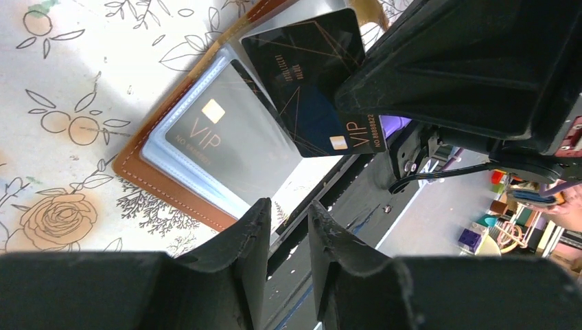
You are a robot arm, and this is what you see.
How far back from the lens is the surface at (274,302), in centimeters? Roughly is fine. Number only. 26
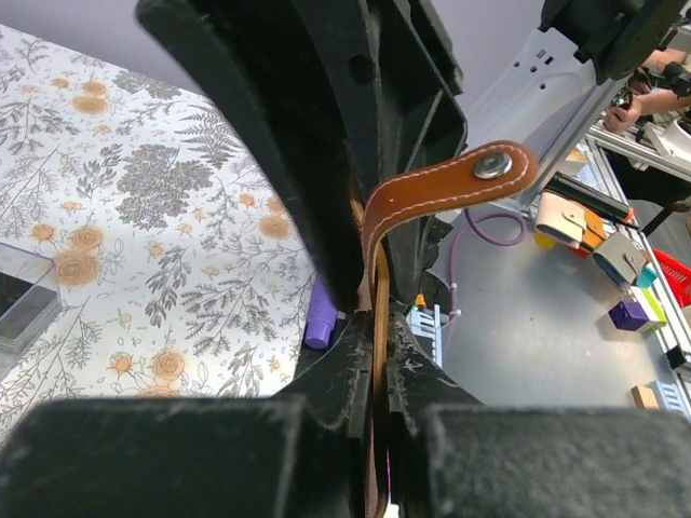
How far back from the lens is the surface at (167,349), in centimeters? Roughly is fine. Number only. 45
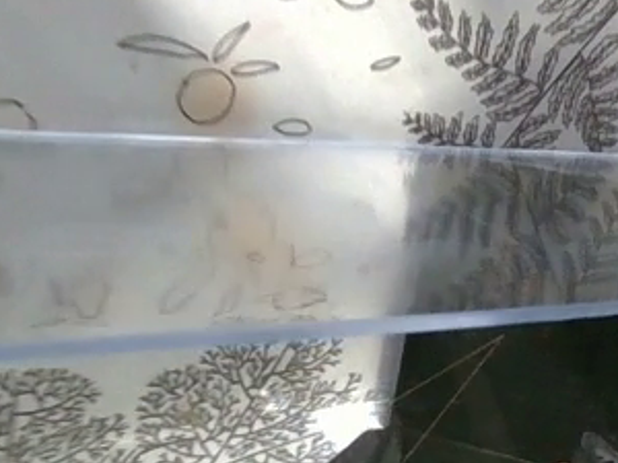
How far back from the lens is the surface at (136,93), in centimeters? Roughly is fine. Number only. 13
